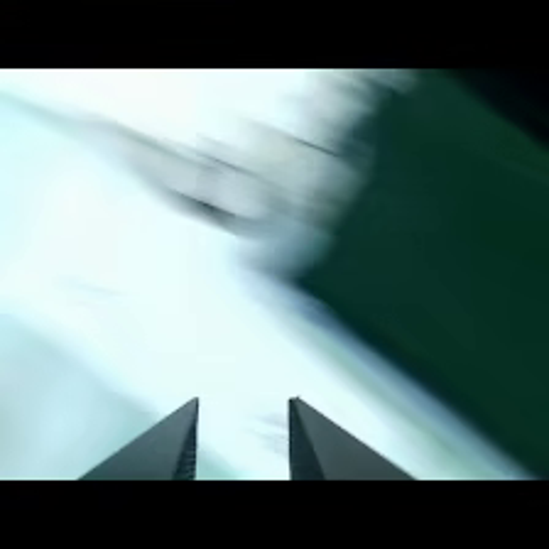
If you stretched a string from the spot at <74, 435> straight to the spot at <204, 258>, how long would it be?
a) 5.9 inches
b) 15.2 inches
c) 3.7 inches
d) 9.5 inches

a

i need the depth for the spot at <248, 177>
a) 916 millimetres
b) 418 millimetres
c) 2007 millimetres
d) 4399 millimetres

b

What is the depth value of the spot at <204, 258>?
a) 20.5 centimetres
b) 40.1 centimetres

b

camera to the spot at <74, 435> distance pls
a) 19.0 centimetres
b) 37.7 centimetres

b

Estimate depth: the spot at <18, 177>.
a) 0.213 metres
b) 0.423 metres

b

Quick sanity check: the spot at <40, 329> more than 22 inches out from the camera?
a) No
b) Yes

a

